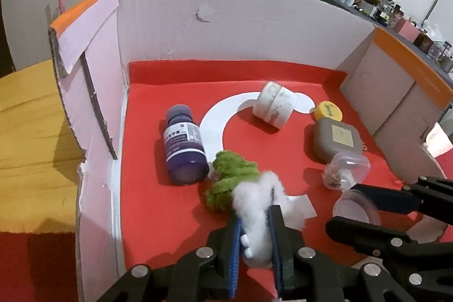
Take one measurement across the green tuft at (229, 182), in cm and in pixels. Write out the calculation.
Real span ≈ 3.9 cm
Edges: (215, 211), (242, 156)
Span in pixels = √((242 - 215)² + (211 - 156)²) = 61 px
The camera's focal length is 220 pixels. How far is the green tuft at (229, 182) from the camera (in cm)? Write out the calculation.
Depth = focal length × real span / span in pixels = 220 × 3.9 / 61 = 14.1 cm
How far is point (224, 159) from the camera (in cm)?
13.7
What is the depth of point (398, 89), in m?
0.191
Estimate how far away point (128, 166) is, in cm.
13.7
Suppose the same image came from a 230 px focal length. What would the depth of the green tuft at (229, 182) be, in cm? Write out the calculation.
Depth = focal length × real span / span in pixels = 230 × 3.9 / 61 = 14.7 cm
